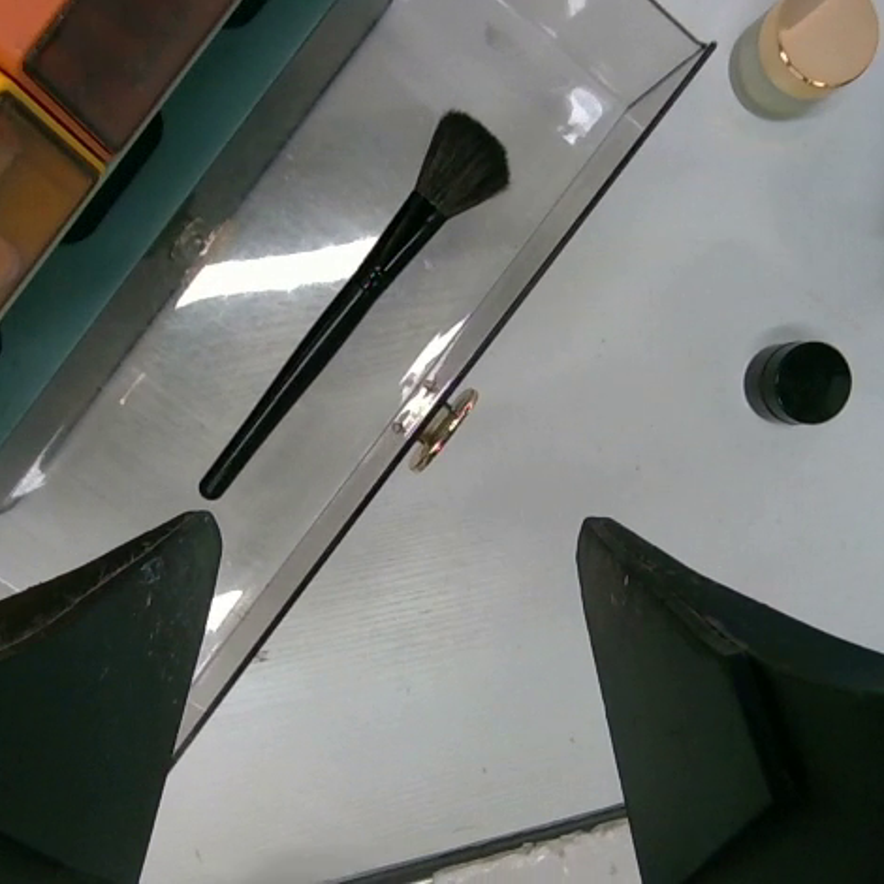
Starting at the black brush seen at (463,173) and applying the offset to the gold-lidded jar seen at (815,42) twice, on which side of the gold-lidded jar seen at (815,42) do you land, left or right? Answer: right
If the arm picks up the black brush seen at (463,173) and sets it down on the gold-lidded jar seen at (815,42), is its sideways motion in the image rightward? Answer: yes
